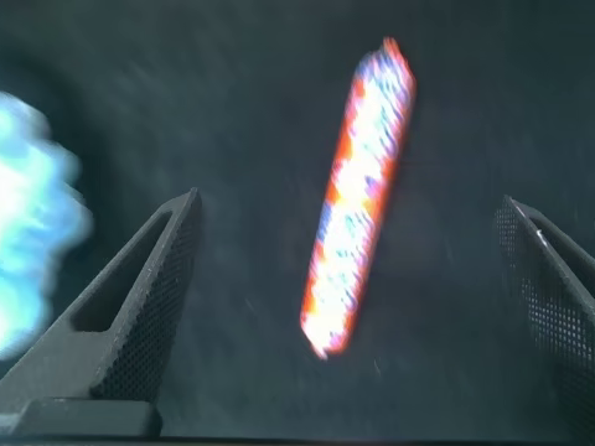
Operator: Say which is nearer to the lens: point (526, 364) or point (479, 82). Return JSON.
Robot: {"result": "point (479, 82)"}
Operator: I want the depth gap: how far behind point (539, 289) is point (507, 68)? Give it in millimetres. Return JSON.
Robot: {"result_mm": 125}
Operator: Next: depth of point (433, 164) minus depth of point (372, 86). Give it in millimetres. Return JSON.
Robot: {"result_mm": 31}
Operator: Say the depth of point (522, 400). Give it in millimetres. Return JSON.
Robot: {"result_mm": 263}
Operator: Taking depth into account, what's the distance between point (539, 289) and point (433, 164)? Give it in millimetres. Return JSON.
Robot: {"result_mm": 147}
